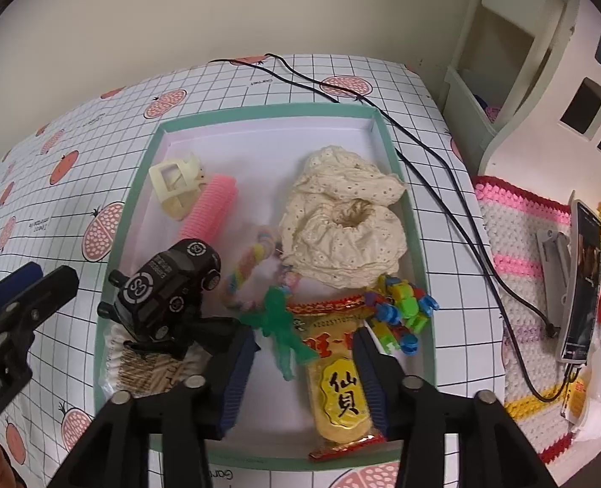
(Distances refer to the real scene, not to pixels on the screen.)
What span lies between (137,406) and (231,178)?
17.2 centimetres

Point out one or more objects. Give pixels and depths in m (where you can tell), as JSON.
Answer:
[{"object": "black toy car", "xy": [173, 283], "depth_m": 0.127}, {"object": "yellow snack packet", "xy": [340, 393], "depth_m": 0.127}, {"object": "cream cloth scrunchie", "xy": [342, 228], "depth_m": 0.164}, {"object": "white shelf", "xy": [508, 71]}, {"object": "crocheted mat", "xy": [516, 228], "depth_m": 0.212}, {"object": "phone", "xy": [583, 279]}]

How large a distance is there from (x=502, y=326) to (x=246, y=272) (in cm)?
21.0

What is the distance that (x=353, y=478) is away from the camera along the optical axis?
0.122m

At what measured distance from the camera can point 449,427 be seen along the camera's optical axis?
57mm

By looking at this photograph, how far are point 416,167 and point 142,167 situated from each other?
0.269m

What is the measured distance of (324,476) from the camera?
0.125 meters

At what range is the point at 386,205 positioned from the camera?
6.74 inches

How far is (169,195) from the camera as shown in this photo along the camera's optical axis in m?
0.187

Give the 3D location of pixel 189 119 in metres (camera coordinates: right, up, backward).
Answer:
(-0.117, 0.135, -0.237)

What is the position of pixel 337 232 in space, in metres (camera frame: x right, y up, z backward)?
(0.023, 0.007, -0.161)

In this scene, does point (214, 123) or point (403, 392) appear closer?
point (403, 392)

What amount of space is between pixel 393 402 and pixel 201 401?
0.060 meters

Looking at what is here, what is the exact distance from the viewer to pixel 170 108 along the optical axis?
301 mm

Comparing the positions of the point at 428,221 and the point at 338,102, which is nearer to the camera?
the point at 428,221

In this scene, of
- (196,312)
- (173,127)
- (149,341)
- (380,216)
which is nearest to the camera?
(149,341)

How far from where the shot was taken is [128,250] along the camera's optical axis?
0.630ft

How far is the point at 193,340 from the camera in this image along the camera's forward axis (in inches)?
5.43
